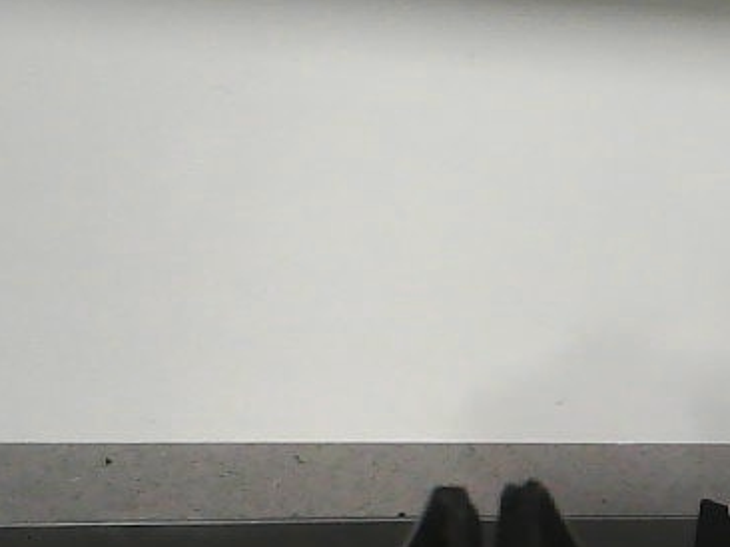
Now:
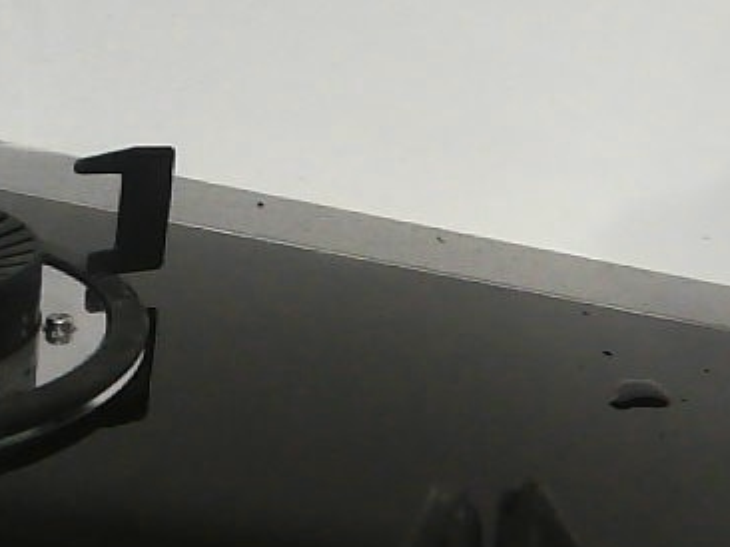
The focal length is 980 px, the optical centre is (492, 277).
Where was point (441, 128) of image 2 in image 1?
[280, 351]
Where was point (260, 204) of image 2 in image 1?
[107, 461]
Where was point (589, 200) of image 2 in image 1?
[439, 390]
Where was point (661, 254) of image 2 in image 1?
[518, 426]
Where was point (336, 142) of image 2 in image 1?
[176, 383]
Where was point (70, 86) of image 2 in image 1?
out of view
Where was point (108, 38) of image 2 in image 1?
out of view
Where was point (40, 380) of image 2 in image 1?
out of view
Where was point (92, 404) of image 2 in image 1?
out of view
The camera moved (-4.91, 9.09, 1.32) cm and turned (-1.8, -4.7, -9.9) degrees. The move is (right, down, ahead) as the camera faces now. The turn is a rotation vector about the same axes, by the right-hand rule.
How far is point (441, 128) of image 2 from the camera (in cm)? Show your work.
In image 1: (280, 351)
Lens distortion: small
Without the rotation = (280, 351) rotated by (1.8, 4.7, 9.9) degrees = (356, 289)
Shift in y = 289 − 128 = 161 px
Pixels from centre = 289 − 277 = 12 px
Depth = (focal length × move down − pixels from centre × move ahead) ÷ shift = (980 × 9.09 − 12 × 1.32) ÷ 161 = (8908.2 − 15.84) ÷ 161 = 8892.36 ÷ 161 = 55.2 cm
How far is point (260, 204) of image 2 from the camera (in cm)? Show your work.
In image 1: (107, 461)
Lens distortion: small
Without the rotation = (107, 461) rotated by (1.8, 4.7, 9.9) degrees = (176, 365)
Shift in y = 365 − 204 = 161 px
Pixels from centre = 365 − 277 = 88 px
Depth = (focal length × move down − pixels from centre × move ahead) ÷ shift = (980 × 9.09 − 88 × 1.32) ÷ 161 = (8908.2 − 116.16) ÷ 161 = 8792.04 ÷ 161 = 54.6 cm
